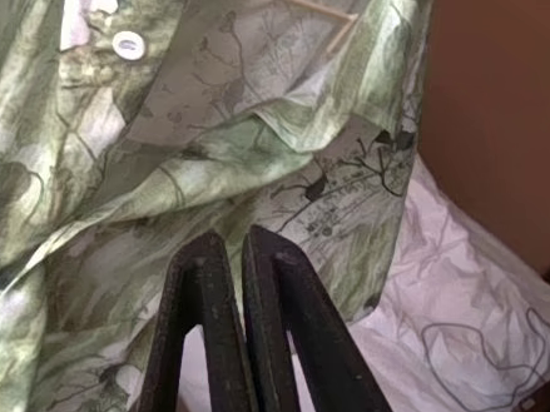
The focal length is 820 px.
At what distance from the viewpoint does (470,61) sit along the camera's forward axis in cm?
259.4

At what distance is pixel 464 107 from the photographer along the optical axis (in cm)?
262.0

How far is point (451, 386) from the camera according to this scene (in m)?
1.484

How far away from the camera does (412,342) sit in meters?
1.523
